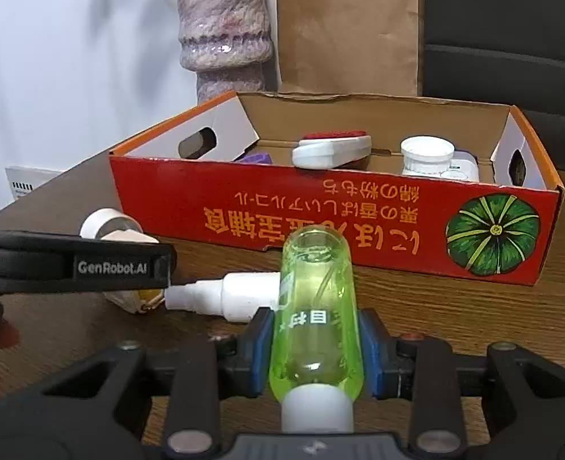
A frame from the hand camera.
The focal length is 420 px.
distance from the surface at [549, 215] to the surface at [310, 96] is roughly 32.2 centimetres
The surface at [146, 78] lies at roughly 74.9 centimetres from the camera.
The surface at [549, 215] appears at a camera distance of 21.5 centimetres.
The actual distance between the surface at [146, 78] and the surface at [200, 309] is close to 64.7 centimetres.
Between the surface at [8, 177] and the surface at [310, 96], the object deeper in the scene is the surface at [8, 177].
The image puts the surface at [200, 309] at a depth of 24.1 centimetres.
The depth of the surface at [337, 304] is 13.7 centimetres.
